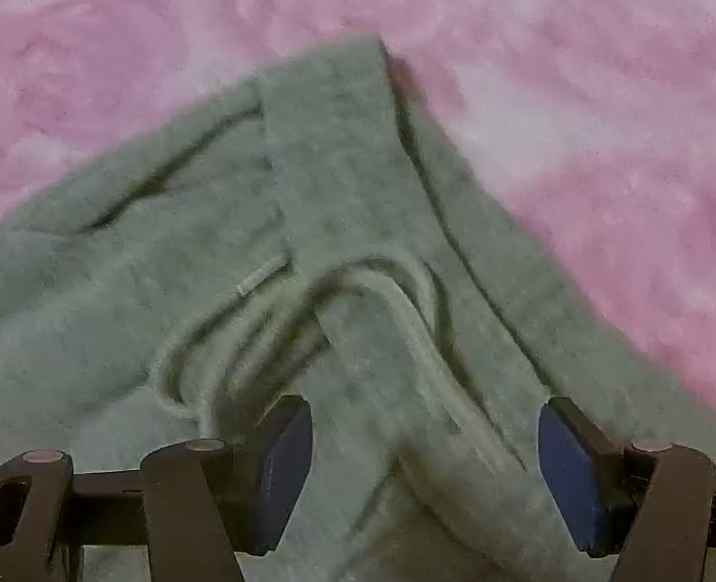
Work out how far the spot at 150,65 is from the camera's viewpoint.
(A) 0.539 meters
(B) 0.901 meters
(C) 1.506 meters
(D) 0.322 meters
(D) 0.322 meters
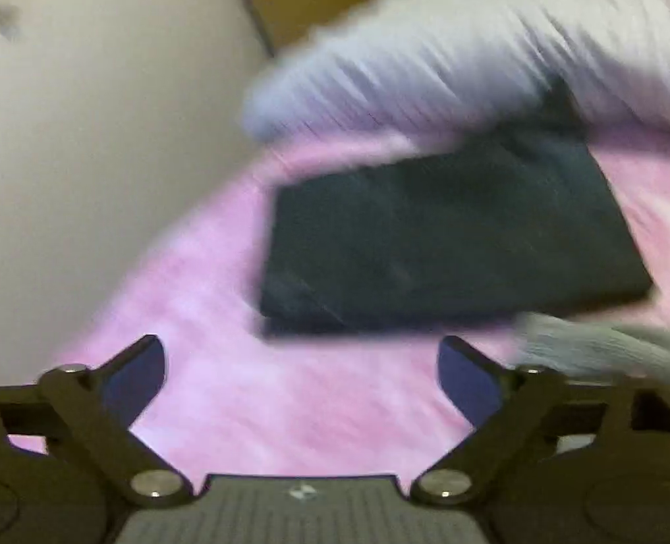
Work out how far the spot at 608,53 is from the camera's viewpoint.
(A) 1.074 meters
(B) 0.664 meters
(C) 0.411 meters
(C) 0.411 meters
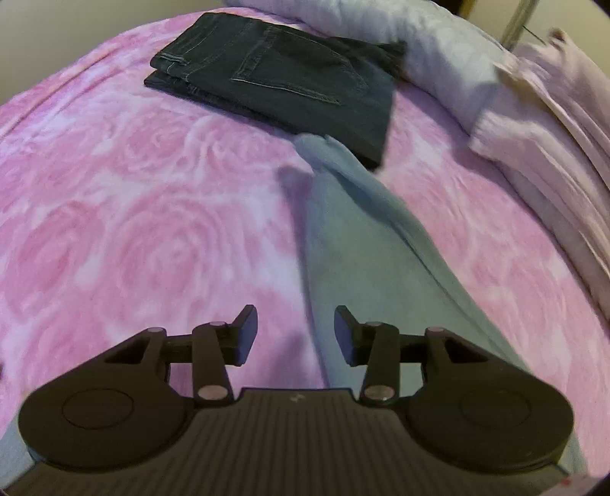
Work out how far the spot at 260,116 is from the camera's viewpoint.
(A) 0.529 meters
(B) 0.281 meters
(B) 0.281 meters
